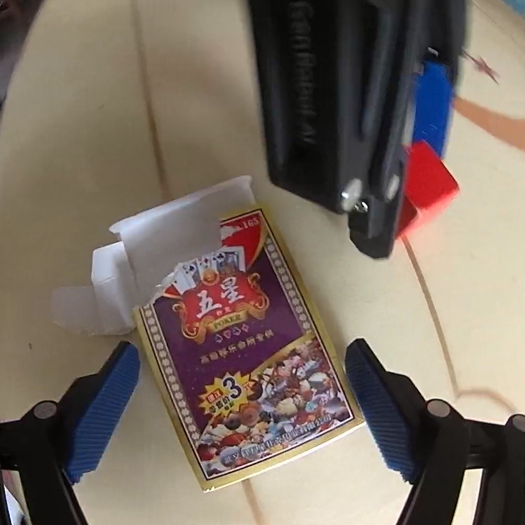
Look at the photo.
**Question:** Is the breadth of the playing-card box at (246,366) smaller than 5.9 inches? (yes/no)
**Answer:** Yes.

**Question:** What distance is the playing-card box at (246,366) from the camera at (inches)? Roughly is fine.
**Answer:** ~4 inches.

